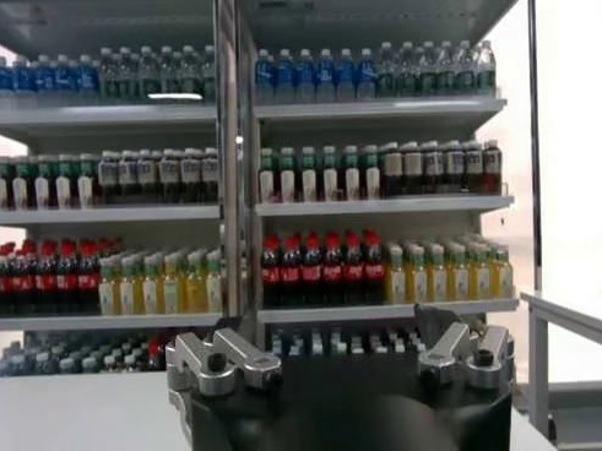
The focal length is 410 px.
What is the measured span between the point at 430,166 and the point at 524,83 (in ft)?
2.66

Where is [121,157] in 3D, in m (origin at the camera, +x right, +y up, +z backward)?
(-0.606, 0.231, -1.423)

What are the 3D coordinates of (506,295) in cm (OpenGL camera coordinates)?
(70.2, -24.0, -133.5)

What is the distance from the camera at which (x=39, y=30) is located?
1.57m

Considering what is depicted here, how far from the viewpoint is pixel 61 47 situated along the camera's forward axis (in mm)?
1686

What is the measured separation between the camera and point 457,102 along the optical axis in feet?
4.45

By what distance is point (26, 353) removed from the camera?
1.44 metres

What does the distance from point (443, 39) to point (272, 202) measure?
939 millimetres

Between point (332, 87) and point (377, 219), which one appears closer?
point (332, 87)

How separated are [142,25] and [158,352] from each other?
117.2 cm

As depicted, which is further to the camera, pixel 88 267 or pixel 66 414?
pixel 88 267

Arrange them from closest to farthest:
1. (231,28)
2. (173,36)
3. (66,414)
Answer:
(66,414) < (231,28) < (173,36)

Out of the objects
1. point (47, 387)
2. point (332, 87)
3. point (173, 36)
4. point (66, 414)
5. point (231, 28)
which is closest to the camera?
point (66, 414)

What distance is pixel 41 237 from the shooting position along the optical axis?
173.9 centimetres

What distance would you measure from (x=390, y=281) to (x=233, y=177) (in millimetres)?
614

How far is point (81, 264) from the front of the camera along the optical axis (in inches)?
55.16

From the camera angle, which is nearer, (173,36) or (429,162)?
(429,162)

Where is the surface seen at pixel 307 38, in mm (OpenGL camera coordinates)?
(27, 734, -1604)

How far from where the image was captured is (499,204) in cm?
134.3

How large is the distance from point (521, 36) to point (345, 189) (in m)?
1.18

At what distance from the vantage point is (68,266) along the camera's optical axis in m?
1.40

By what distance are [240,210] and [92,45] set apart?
1.01 m

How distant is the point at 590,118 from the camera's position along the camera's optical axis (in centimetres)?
185.0
